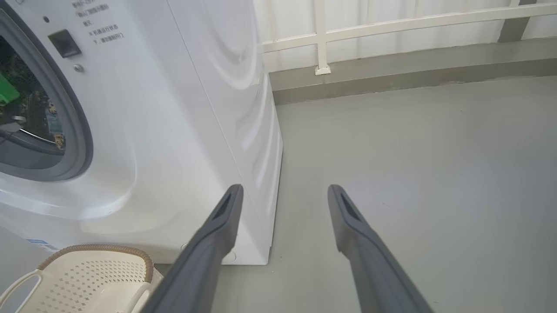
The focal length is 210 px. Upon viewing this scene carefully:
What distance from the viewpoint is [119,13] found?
15.0 centimetres

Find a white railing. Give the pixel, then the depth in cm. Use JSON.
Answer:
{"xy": [391, 26], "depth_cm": 84.7}

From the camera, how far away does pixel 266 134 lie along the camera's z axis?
1.634ft

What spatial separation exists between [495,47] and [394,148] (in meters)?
0.798

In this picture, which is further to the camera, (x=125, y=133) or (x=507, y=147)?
(x=507, y=147)

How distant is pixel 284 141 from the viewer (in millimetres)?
784

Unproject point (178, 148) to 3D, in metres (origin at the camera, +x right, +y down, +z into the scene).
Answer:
(-0.109, -0.009, 0.234)

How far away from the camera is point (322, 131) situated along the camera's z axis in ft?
2.574

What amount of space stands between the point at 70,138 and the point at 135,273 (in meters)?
0.347

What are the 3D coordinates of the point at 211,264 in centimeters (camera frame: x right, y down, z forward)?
(-2.0, 3.3, 6.5)

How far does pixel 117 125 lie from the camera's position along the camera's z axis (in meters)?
0.237

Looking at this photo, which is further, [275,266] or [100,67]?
[275,266]

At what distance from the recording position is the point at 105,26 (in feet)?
0.511

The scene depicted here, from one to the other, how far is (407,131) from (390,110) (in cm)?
14.0

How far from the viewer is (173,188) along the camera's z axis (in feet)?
0.930

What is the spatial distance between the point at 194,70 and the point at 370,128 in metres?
0.670

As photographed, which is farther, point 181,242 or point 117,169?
point 181,242

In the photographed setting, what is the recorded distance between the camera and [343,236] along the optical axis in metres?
0.078
